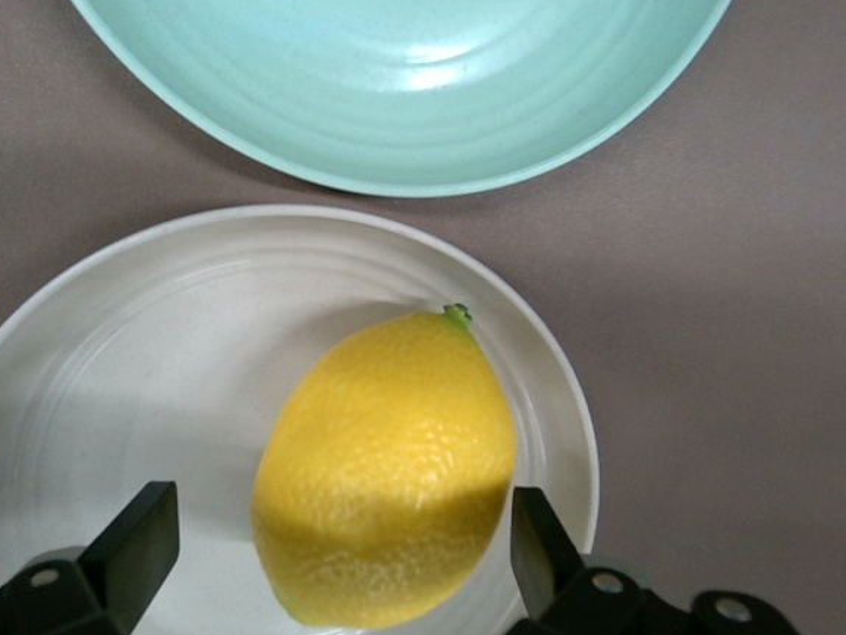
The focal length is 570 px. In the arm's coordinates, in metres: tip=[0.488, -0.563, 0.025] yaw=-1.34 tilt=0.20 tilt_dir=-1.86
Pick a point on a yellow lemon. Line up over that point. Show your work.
Yellow lemon: at (386, 468)
Where the gripper would land: (345, 513)
Gap right in the picture ~ 0.007 m
Gap up in the picture ~ 0.028 m
Picture right, in the arm's axes = (cos(yaw), sin(yaw)) = (cos(-1.34), sin(-1.34)) = (0.229, -0.973)
Picture up, in the arm's axes = (-sin(yaw), cos(yaw)) = (0.973, 0.229)
Move = gap right * picture right + gap up * picture up = 0.007 * (0.229, -0.973) + 0.028 * (0.973, 0.229) = (0.029, 0.000) m
Goal = tip + move = (0.488, -0.563) + (0.029, 0.000) = (0.517, -0.563) m
Length of the move = sqrt(0.029**2 + 0.000**2) = 0.029 m
Lined up before moving (within 0.02 m)? 0.029 >= 0.02, so no
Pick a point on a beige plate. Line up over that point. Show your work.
Beige plate: at (128, 382)
Where the gripper would land: (345, 513)
Gap right in the picture ~ -0.063 m
Gap up in the picture ~ 0.035 m
Picture right, in the arm's axes = (cos(yaw), sin(yaw)) = (cos(-1.34), sin(-1.34)) = (0.229, -0.973)
Picture up, in the arm's axes = (-sin(yaw), cos(yaw)) = (0.973, 0.229)
Move = gap right * picture right + gap up * picture up = -0.063 * (0.229, -0.973) + 0.035 * (0.973, 0.229) = (0.020, 0.069) m
Goal = tip + move = (0.488, -0.563) + (0.020, 0.069) = (0.508, -0.494) m
Length of the move = sqrt(0.020**2 + 0.069**2) = 0.072 m
Lined up before moving (within 0.02 m)? 0.072 >= 0.02, so no
